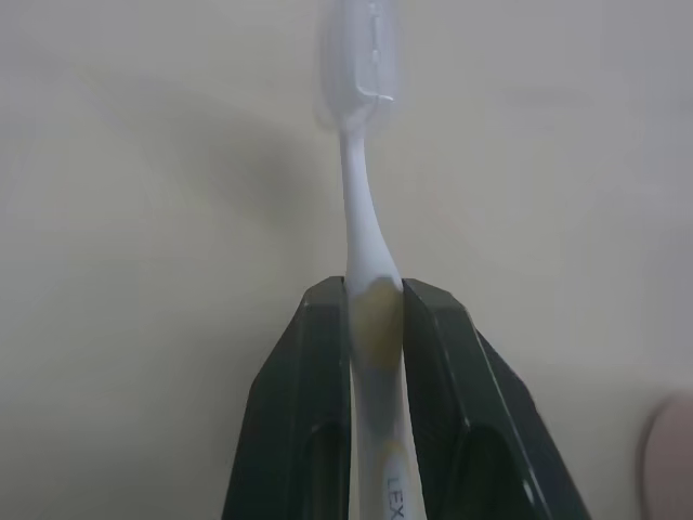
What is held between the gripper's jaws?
a toothbrush
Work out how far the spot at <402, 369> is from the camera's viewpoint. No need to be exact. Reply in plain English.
The depth of the spot at <402, 369> is 9 cm.
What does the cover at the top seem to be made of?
It seems to be made of clear plastic.
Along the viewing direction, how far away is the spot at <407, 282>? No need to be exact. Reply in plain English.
The estimated depth of the spot at <407, 282> from the camera is 9 cm.
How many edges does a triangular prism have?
A triangular prism has nine edges.
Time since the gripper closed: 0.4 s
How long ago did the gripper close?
The gripper closed 0.4 s ago.
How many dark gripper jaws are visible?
There are two dark gripper jaws.
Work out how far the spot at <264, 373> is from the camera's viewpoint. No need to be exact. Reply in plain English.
Measured from the camera, the spot at <264, 373> is 7 cm away.
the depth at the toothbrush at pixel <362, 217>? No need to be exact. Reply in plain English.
The estimated depth of the toothbrush at pixel <362, 217> from the camera is 10 cm.
